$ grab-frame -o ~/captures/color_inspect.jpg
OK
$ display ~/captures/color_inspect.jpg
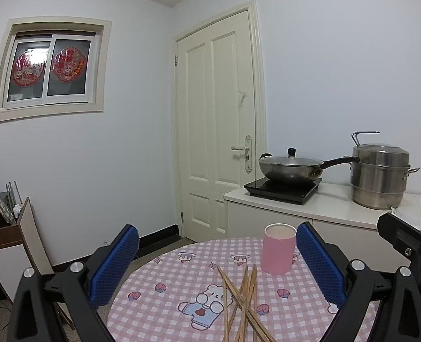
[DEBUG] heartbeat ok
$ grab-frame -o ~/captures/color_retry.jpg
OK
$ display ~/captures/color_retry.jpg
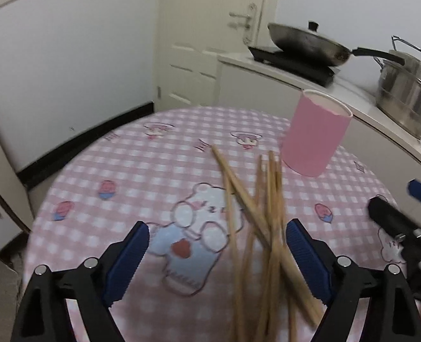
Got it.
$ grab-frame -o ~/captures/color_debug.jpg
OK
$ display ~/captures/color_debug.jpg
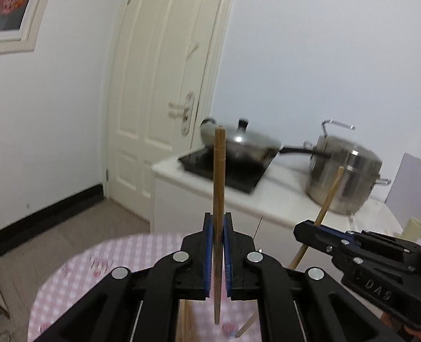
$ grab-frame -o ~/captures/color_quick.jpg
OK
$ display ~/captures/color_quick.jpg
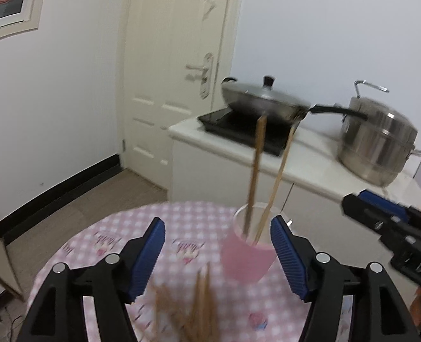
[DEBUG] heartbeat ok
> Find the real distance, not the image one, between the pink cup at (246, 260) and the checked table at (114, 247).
22.6cm.
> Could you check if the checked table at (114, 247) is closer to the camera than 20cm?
Nope.
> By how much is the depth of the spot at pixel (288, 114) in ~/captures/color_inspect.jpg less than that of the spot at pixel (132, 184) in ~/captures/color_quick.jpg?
47.5cm.
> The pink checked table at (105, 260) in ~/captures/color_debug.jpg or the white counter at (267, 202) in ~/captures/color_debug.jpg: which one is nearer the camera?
The pink checked table.
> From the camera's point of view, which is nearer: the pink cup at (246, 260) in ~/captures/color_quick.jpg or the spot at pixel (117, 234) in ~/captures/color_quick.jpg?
The pink cup at (246, 260) in ~/captures/color_quick.jpg.
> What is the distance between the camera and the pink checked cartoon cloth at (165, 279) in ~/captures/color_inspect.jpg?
41.6cm.
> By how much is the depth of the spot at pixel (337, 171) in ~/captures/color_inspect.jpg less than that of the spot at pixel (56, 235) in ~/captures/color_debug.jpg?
14.5cm.
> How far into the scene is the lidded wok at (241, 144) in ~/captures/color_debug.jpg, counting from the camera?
61.4cm.
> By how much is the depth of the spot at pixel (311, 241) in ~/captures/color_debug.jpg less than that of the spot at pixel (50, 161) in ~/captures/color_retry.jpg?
100.4cm.
